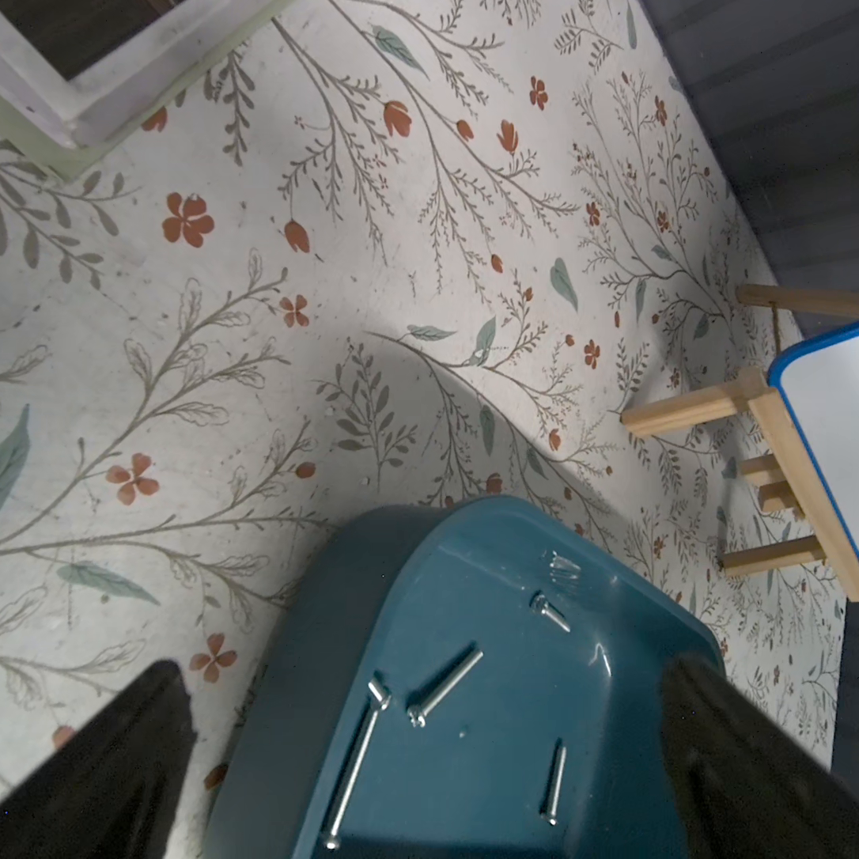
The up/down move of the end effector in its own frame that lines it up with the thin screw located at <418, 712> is 12.4 centimetres down.
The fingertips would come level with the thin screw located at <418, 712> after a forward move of 7.6 centimetres.
